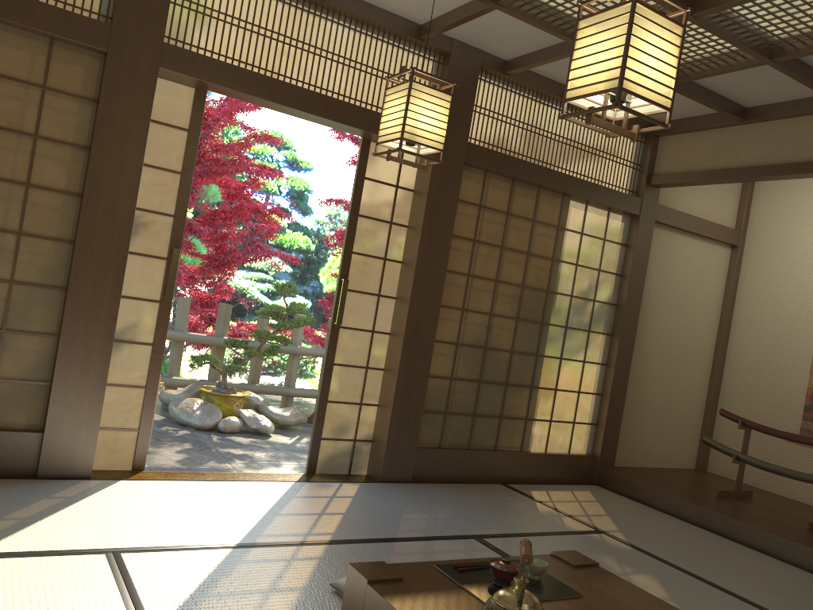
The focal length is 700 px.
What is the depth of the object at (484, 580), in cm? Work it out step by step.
Endpoints: (438, 570), (582, 595)
True span ~ 48.4 cm
Span in the image = sqrt((582 - 438)**2 + (595 - 570)**2) = 146 px
Distance = focal length * true span / span in the image = 700 * 48.4 / 146 = 232.1 cm
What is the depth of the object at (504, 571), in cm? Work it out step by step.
Endpoints: (490, 568), (519, 568)
True span ~ 9.4 cm
Span in the image = 519 - 490 = 29 px
Distance = focal length * true span / span in the image = 700 * 9.4 / 29 = 226.9 cm
